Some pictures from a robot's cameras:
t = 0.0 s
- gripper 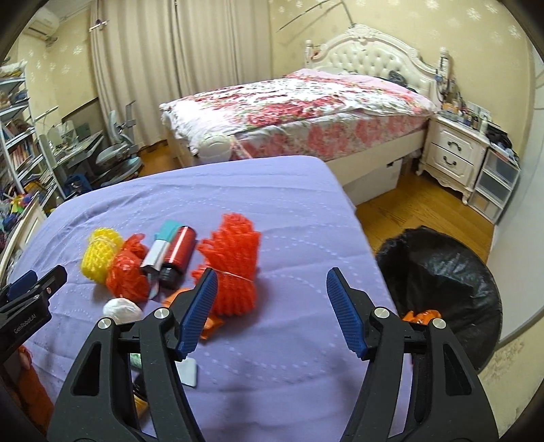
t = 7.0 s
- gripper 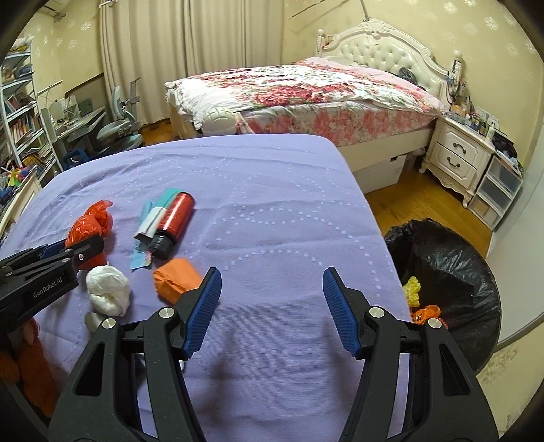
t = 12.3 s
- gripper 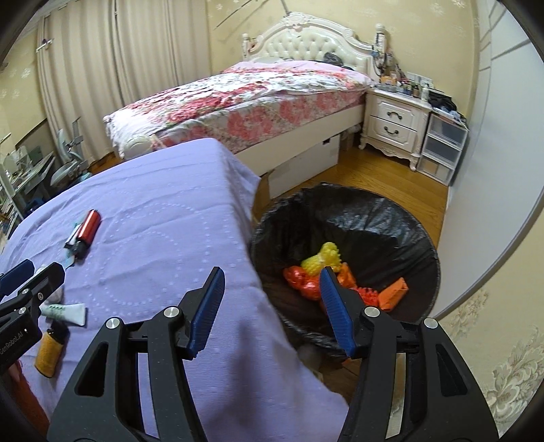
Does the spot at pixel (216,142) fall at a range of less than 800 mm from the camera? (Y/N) Y
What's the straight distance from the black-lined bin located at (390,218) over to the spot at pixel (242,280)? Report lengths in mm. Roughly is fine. 277 mm
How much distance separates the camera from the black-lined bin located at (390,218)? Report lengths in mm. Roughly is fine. 315 mm
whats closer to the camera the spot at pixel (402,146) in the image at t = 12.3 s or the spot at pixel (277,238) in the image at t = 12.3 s The spot at pixel (277,238) in the image at t = 12.3 s
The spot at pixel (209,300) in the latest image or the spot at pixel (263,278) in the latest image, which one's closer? The spot at pixel (209,300) in the latest image
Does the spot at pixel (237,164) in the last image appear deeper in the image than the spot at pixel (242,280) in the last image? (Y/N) Y
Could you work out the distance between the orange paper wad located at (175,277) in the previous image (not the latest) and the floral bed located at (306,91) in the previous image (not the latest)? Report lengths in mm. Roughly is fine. 728 mm
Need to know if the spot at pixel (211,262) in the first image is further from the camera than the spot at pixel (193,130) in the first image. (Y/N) N
